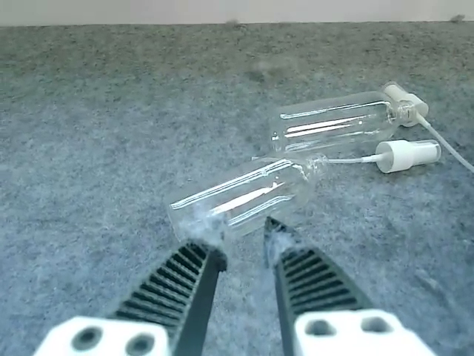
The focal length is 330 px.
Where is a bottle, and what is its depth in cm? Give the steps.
Pixel: (336, 118)
Endpoints: (271, 137), (424, 103)
Size in the image = √((424 − 271)² + (137 − 103)²) = 157 px
True size ≈ 12.7 cm
Distance = focal length × true size / size in the image = 330 × 12.7 / 157 = 26.7 cm
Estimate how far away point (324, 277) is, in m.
0.094
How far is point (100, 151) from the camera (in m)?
0.282
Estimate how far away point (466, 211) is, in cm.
22.8
